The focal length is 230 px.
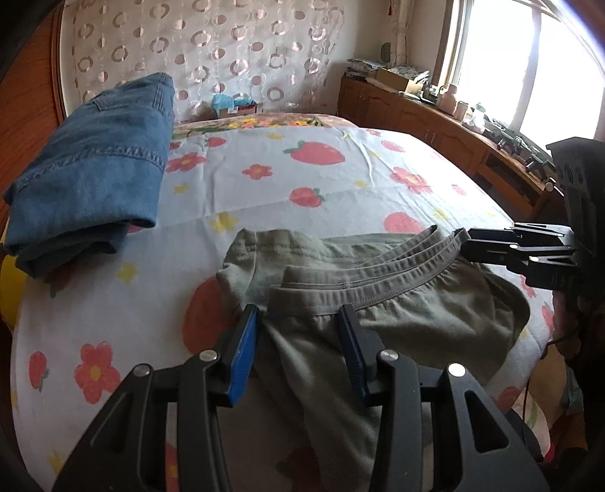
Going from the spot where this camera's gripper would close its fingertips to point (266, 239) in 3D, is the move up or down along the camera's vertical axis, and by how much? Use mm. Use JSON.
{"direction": "up", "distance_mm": 42}

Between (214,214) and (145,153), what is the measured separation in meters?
0.084

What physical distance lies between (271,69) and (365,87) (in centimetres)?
79.6

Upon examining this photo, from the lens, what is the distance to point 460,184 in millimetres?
312

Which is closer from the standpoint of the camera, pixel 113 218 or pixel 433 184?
pixel 113 218

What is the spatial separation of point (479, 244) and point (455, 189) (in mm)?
198

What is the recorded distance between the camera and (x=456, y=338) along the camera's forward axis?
0.111 meters

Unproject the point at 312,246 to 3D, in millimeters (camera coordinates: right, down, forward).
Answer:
(8, -3, 153)

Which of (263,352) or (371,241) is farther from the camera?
(371,241)

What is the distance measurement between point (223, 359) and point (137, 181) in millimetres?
144

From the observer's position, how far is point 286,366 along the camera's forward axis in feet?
0.328

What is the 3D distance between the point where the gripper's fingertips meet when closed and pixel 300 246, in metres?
0.041

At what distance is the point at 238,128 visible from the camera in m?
1.037

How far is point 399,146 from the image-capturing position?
371mm

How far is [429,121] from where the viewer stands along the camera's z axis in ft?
3.803

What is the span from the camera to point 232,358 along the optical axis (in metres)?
0.074

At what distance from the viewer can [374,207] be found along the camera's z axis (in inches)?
8.86

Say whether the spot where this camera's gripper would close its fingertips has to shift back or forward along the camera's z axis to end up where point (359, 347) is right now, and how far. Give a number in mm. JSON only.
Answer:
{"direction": "back", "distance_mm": 50}

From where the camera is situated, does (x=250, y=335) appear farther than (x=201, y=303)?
No

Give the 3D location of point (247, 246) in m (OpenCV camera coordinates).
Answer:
(-0.033, -0.003, 0.142)

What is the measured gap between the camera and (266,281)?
0.424ft

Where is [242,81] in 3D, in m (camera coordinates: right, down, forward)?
(-0.474, -1.392, 1.487)

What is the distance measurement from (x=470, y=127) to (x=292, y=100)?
1.452m

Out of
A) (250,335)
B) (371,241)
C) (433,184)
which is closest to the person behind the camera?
(250,335)

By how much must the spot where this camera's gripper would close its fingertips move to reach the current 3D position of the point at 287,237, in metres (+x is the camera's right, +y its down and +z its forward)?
(-0.008, -0.044, 0.018)

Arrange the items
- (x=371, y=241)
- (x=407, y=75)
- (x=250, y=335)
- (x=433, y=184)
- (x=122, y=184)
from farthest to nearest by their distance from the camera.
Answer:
1. (x=407, y=75)
2. (x=433, y=184)
3. (x=371, y=241)
4. (x=122, y=184)
5. (x=250, y=335)

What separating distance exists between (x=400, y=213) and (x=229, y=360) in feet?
0.709
